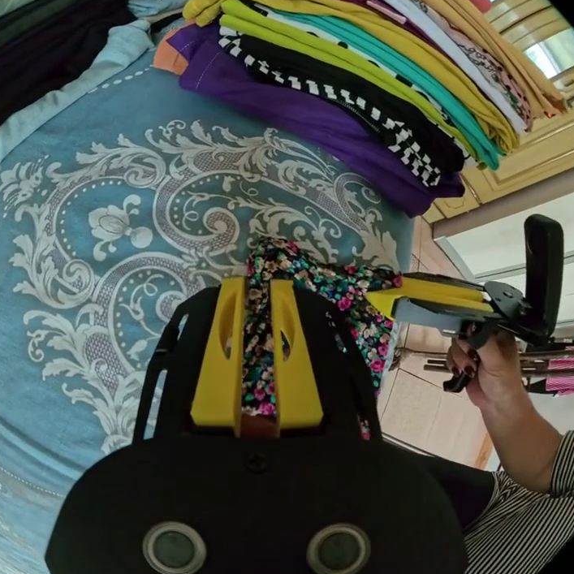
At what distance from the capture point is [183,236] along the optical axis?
0.23 metres

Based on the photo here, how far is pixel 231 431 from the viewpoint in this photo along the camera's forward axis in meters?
0.06

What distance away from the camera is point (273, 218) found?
0.29m

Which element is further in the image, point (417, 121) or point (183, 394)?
point (417, 121)

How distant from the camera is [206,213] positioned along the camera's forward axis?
25.0 centimetres

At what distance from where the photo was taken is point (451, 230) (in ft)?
5.39

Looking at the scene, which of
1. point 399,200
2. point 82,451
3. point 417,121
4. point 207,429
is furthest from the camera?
point 399,200

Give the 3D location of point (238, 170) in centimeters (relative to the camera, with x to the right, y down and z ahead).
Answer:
(-6.1, -15.6, 27.6)

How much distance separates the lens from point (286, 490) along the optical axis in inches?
1.60

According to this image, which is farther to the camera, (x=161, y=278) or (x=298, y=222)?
(x=298, y=222)

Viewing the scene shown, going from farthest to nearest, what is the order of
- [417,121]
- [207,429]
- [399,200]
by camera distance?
[399,200] > [417,121] > [207,429]

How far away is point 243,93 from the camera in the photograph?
24.4cm

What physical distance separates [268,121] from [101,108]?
10.31 inches

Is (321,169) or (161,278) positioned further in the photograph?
(321,169)

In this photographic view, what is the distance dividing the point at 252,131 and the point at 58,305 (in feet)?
1.13

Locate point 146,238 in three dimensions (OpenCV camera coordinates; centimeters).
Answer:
(-15.3, -5.4, 21.6)

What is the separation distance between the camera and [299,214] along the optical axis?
0.30 metres

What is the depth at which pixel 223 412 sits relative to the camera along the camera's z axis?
0.06 meters

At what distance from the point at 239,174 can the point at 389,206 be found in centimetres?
27.2

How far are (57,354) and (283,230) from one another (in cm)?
30.9

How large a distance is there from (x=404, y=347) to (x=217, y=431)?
1.54 m

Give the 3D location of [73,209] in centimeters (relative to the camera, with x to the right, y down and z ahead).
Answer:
(-24.1, -9.2, 17.8)

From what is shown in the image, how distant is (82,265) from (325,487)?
275mm
